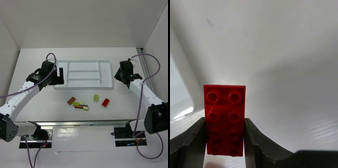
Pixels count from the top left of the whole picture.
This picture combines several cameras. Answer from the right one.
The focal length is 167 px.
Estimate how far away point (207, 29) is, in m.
0.235
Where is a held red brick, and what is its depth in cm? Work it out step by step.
Location: (224, 114)
Edges: (205, 119), (244, 121)
Apparent span = √((244 - 205)² + (121 - 119)²) = 39 px
Real span ≈ 3.2 cm
Depth = focal length × real span / apparent span = 167 × 3.2 / 39 = 13.7 cm
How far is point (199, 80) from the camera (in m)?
0.248
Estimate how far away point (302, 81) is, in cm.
21.8
